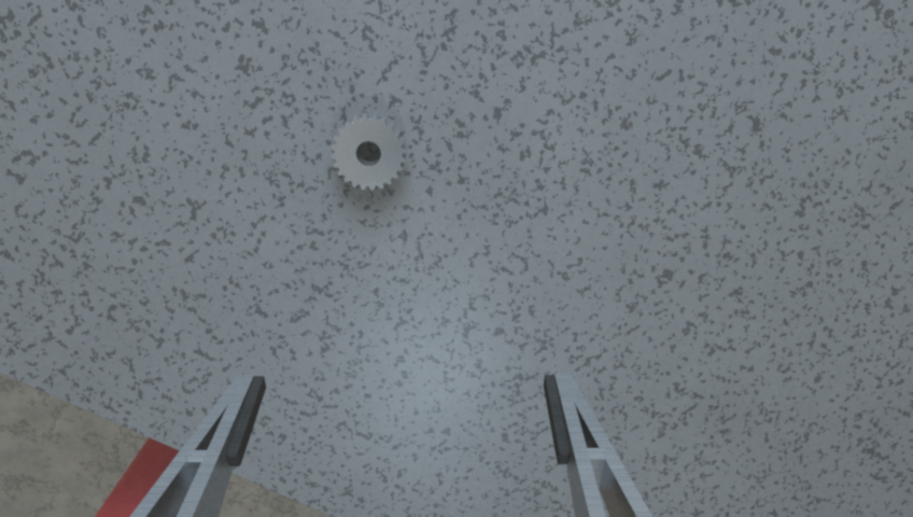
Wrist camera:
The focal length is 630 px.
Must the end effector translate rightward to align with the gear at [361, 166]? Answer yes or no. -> no
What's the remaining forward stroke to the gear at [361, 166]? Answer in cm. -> 22.3 centimeters
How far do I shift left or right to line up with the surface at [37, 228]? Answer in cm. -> left by 23.6 centimeters
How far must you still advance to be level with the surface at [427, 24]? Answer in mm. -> 257 millimeters
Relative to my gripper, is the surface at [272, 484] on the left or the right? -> left
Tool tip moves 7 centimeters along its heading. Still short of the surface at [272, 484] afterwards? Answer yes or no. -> yes
